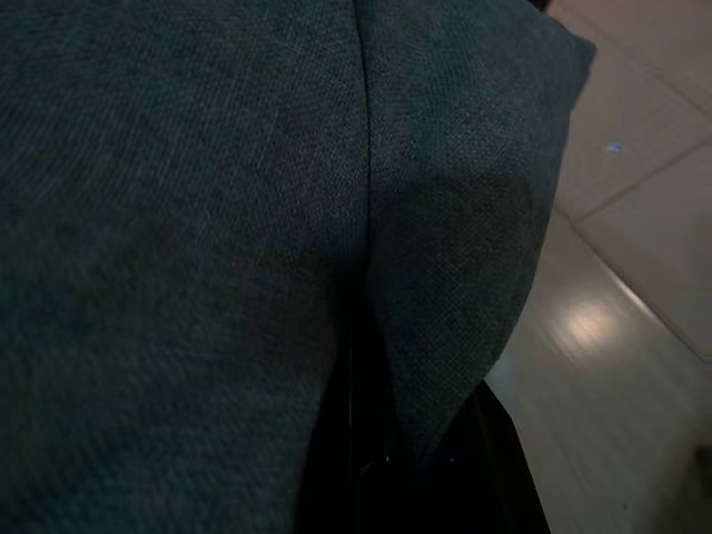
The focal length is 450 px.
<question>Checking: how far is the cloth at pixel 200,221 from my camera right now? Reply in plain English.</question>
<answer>The estimated depth of the cloth at pixel 200,221 from the camera is 7.1 centimetres.</answer>
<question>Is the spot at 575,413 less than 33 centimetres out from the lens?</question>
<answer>no</answer>
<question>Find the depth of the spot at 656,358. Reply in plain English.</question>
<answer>The camera is separated from the spot at 656,358 by 76.1 centimetres.</answer>
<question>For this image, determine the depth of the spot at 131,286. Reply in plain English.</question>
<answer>From where the picture was taken, the spot at 131,286 is about 6.4 centimetres away.</answer>
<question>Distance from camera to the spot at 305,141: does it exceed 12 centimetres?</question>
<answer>no</answer>
